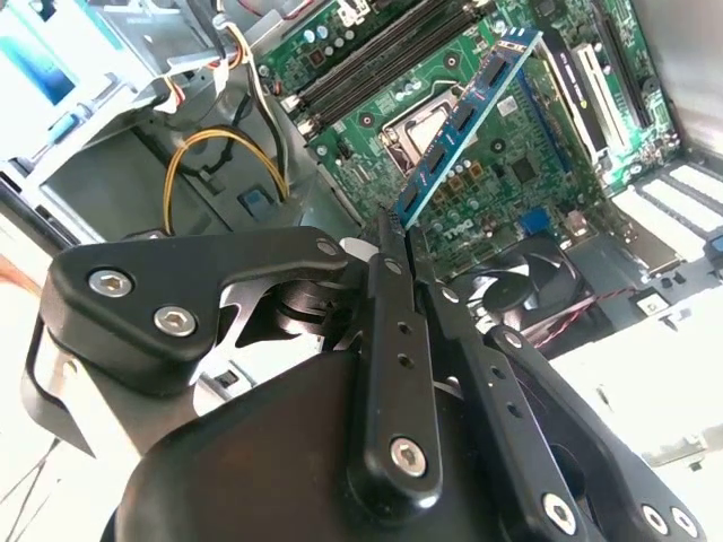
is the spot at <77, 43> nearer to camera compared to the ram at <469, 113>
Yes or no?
No.
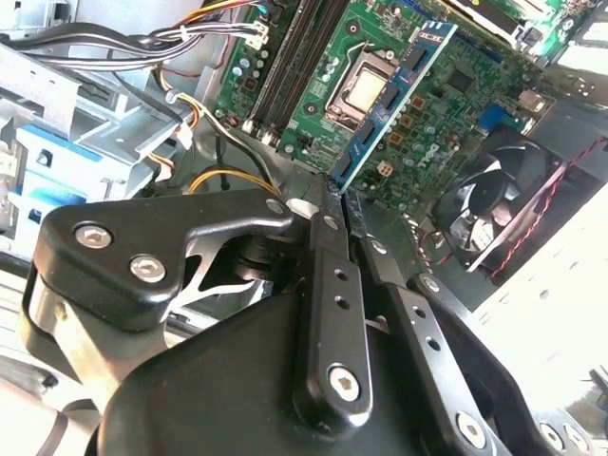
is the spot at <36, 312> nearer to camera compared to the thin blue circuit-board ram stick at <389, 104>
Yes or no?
Yes.
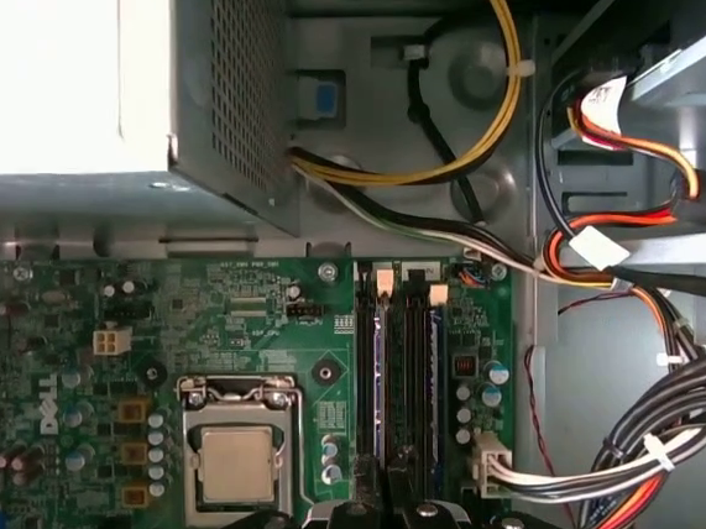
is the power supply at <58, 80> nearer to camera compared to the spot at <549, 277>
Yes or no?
Yes.
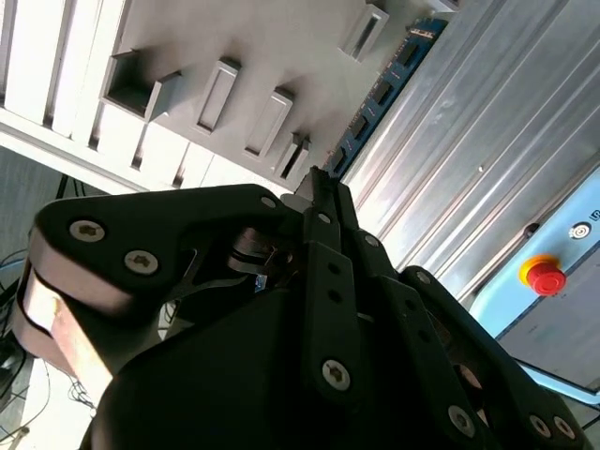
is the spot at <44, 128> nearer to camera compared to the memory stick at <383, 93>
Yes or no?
No.
